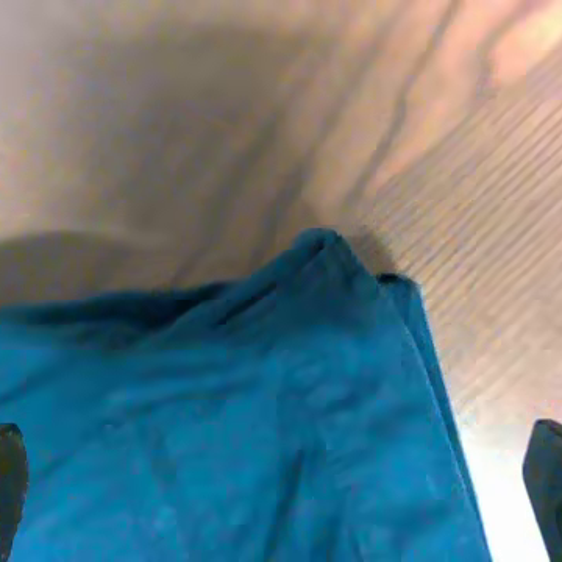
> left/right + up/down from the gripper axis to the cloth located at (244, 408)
Left by 1.2 centimetres, down by 6.1 centimetres.
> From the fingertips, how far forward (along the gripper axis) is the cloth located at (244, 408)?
9.2 centimetres.
